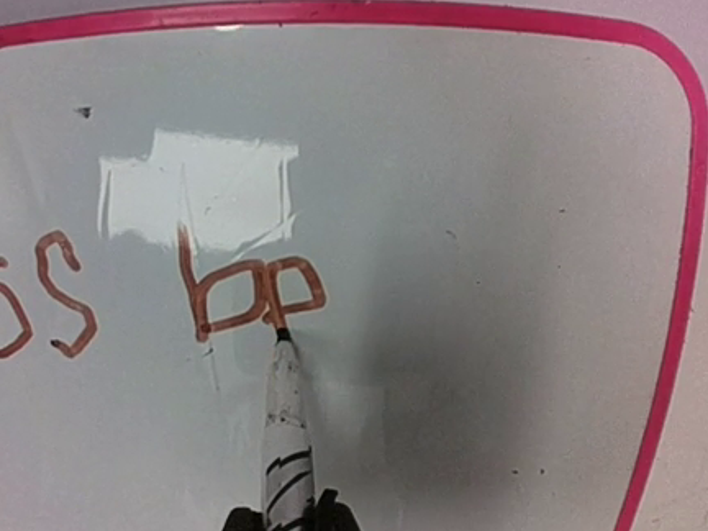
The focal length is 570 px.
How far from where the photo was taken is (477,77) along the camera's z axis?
4.90 inches

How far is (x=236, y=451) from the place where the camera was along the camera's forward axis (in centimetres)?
14.6

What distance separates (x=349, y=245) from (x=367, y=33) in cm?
5.0

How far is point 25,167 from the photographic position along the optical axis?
127 mm

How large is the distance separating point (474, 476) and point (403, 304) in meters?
0.055

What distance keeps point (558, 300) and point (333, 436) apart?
0.068m

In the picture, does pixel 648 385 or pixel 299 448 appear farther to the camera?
pixel 648 385

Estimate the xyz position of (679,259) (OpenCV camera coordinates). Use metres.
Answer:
(0.088, -0.001, 0.136)

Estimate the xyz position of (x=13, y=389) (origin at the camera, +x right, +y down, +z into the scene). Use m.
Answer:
(-0.098, 0.037, 0.142)

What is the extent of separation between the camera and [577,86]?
125 millimetres

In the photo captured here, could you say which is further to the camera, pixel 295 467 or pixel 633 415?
pixel 633 415

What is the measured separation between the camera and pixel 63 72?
0.122 meters

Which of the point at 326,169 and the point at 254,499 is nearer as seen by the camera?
the point at 326,169

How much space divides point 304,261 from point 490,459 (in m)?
0.075

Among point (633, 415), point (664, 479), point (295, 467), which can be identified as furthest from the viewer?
point (664, 479)

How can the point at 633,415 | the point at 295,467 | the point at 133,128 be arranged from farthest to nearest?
the point at 633,415 > the point at 133,128 > the point at 295,467

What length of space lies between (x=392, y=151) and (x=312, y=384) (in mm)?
61

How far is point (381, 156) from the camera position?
128mm

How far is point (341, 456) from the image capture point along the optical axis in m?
0.147

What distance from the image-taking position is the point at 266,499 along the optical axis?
3.73 inches

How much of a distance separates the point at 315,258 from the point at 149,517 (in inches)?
3.76

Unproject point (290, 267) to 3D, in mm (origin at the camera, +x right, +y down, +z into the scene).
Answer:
(-15, 1, 134)

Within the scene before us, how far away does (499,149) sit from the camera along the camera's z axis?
12.9 cm
